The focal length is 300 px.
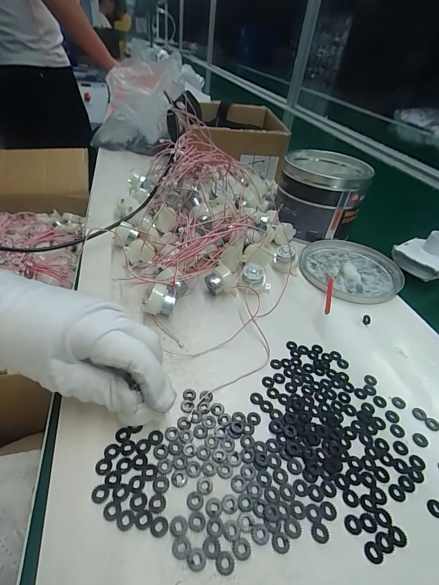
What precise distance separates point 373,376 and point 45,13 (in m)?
1.246

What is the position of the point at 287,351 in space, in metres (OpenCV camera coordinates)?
(0.067, 0.058, 0.296)

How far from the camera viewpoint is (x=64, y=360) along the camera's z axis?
0.645ft

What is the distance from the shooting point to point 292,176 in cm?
43.4

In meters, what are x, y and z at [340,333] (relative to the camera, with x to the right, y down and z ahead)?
(0.128, 0.045, 0.323)

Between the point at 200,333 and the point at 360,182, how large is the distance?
0.980 feet

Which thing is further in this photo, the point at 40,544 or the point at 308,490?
the point at 308,490

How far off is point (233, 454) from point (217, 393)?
0.050 metres

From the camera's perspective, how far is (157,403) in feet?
0.677

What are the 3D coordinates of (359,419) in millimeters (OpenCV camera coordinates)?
(115, 105, 247)

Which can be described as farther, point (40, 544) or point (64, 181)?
point (64, 181)

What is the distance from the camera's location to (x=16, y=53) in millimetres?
934

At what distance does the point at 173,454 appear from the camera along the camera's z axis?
0.210 meters

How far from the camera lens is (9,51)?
0.932 metres

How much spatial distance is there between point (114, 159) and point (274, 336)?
0.598 metres

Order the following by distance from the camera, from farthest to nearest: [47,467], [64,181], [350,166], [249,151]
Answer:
[64,181] → [249,151] → [350,166] → [47,467]

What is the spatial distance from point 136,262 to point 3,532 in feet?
0.961

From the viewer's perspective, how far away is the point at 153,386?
0.203m

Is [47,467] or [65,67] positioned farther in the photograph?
[65,67]

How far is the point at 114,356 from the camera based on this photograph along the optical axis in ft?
0.640

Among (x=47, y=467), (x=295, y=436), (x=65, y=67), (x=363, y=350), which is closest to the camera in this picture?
(x=47, y=467)

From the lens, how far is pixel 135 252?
1.191ft

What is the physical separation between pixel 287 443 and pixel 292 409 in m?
0.030
